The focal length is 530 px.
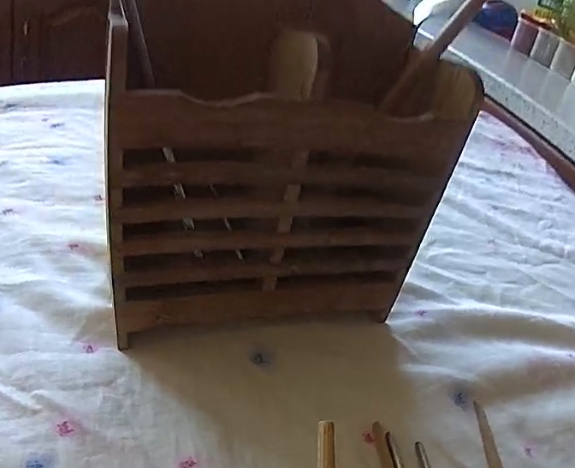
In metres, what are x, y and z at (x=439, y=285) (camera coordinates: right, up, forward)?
(0.091, -0.029, 0.309)

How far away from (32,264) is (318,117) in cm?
16.7

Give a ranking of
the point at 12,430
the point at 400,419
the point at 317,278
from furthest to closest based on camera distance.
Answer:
the point at 317,278
the point at 400,419
the point at 12,430

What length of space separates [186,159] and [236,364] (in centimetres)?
9.4

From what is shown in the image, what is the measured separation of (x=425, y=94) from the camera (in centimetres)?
22.6

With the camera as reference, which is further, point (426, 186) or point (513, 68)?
point (513, 68)

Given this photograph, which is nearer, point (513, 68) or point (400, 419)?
point (400, 419)

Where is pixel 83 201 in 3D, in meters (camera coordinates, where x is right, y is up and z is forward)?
(-0.124, 0.024, 0.310)

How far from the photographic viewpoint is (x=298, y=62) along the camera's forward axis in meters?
0.193

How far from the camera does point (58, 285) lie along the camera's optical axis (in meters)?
0.246

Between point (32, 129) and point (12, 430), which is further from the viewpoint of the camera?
point (32, 129)

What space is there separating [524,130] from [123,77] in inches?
22.81

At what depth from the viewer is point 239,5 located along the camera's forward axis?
211mm

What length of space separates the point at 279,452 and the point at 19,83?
120.2cm

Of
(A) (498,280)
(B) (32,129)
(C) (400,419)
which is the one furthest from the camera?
(B) (32,129)

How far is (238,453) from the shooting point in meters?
0.188

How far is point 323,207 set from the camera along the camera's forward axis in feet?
0.704

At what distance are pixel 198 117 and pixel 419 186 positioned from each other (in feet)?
0.330

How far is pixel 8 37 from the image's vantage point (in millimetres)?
1035

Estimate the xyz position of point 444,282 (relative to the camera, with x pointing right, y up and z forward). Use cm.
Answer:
(9.6, -2.7, 31.4)

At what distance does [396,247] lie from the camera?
0.805 ft

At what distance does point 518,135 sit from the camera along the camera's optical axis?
2.062 ft

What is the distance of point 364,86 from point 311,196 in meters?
0.069
